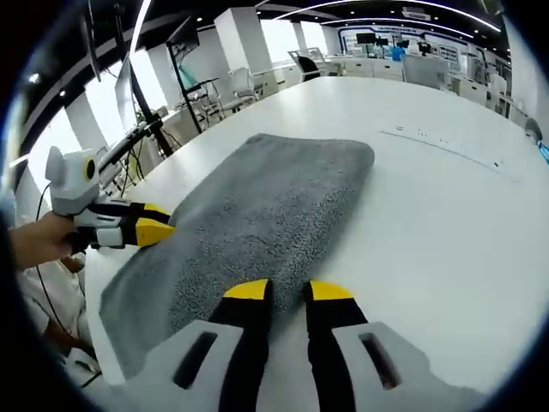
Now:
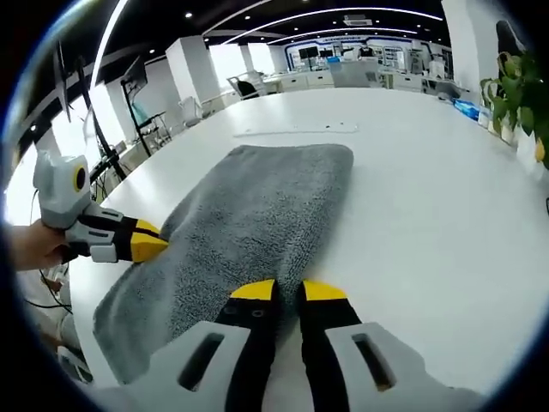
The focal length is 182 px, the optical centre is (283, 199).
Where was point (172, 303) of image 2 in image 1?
moved
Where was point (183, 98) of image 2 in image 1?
[233, 68]
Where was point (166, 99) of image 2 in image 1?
[215, 68]
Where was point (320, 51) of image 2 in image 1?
[376, 39]
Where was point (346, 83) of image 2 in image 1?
[415, 79]
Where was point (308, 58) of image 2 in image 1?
[365, 44]
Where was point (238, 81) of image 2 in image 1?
[298, 56]
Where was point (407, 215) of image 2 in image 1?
out of view
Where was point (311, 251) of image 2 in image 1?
moved
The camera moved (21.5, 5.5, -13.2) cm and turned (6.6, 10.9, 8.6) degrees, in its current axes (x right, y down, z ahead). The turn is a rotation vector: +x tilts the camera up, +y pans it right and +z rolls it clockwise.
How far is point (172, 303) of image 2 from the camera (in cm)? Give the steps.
Match in image 1: it moved, so can't triangulate
Depth ≈ 10.5 cm
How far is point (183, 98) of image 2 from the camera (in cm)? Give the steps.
Match in image 1: (233, 68)
Lens distortion: too large to triangulate
Depth ≈ 348.1 cm
